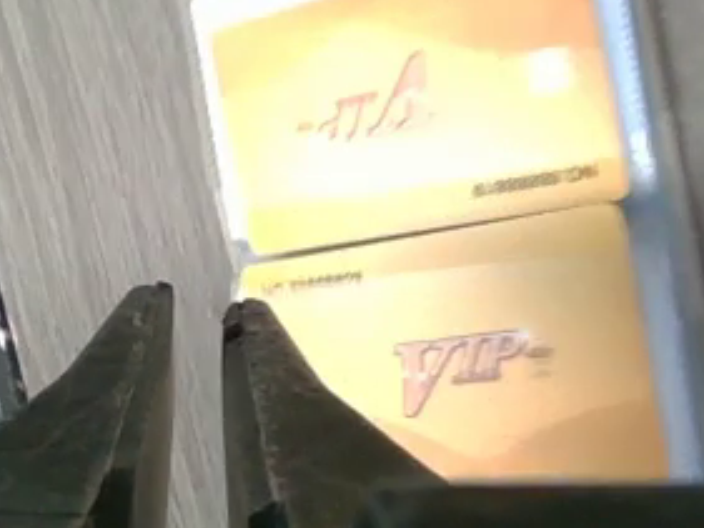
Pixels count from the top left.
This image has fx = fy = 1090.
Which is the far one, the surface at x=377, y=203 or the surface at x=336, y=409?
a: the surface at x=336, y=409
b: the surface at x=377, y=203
b
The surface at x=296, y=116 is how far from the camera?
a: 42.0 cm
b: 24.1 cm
b
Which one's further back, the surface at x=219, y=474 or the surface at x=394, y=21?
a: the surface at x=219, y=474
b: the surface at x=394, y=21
a
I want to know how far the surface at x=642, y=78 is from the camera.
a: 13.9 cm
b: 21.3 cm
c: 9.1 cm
b
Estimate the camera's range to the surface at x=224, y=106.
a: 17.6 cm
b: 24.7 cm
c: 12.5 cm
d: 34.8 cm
b
